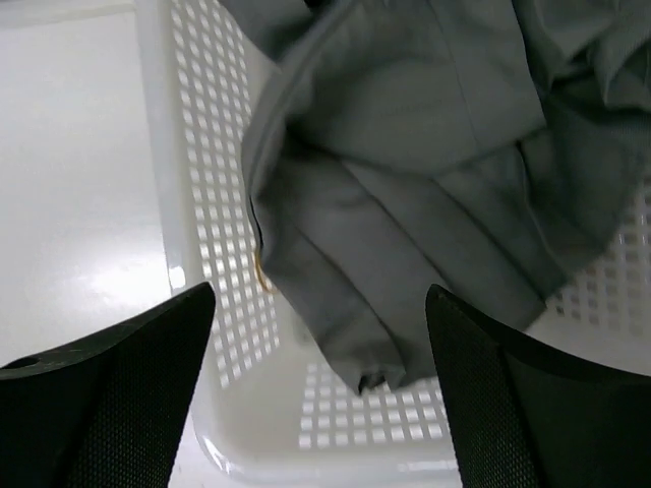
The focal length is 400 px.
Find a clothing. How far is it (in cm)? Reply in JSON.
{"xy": [458, 144], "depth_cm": 25.7}
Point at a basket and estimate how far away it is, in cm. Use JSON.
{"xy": [279, 421], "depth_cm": 23.5}
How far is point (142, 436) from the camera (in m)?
0.096
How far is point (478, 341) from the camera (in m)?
0.095
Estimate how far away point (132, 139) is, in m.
0.310
